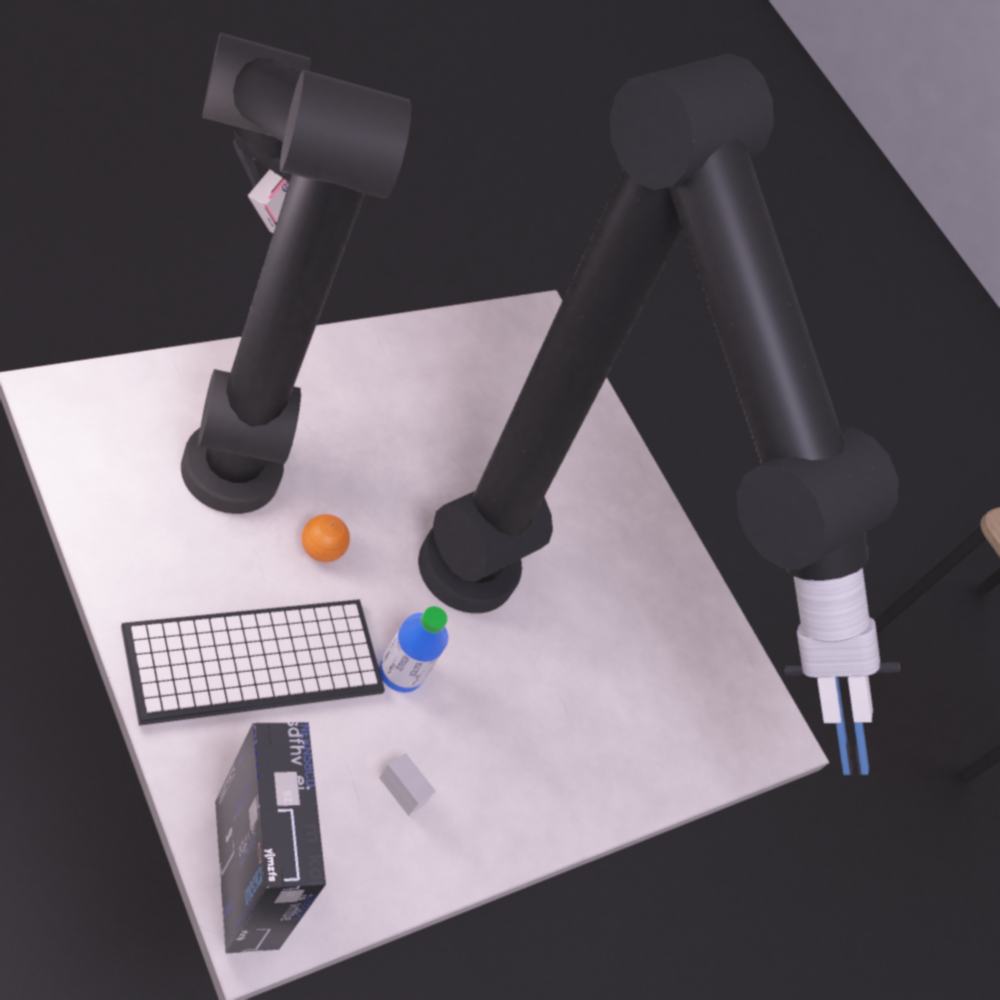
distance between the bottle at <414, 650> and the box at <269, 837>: 0.4m.
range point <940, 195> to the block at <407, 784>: 3.2m.
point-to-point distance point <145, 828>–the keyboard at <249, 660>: 0.9m.
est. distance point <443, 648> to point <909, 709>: 1.8m.
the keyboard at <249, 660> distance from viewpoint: 1.7m.
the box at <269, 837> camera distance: 1.4m.
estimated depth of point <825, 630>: 1.4m.
